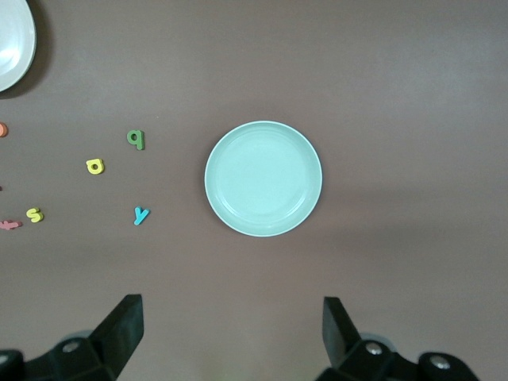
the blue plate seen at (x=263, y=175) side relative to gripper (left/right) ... right
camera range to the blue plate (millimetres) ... 540
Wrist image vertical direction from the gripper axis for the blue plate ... up
